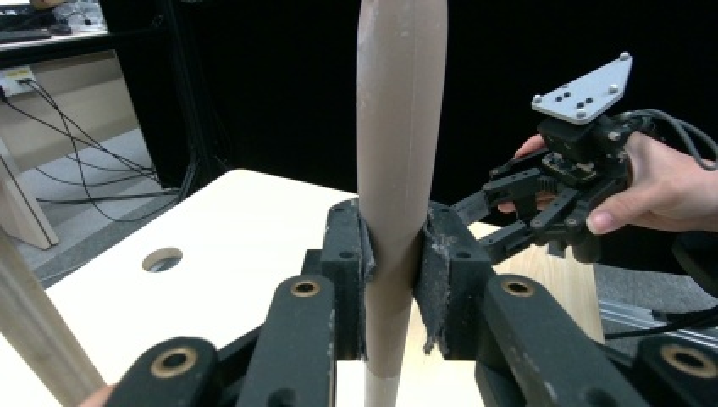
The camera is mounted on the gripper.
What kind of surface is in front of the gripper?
A pale tabletop with a round hole
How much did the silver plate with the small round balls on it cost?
I can't tell its price from the photo.
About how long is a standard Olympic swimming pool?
A standard Olympic swimming pool is 50 metres long.
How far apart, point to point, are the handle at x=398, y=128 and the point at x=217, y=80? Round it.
about 151 centimetres
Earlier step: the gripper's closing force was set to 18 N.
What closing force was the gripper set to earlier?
The closing force was set to 18 N.
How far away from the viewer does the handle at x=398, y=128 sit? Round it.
about 8 centimetres
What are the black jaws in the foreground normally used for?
Gripping and holding objects
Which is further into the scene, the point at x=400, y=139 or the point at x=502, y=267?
the point at x=502, y=267
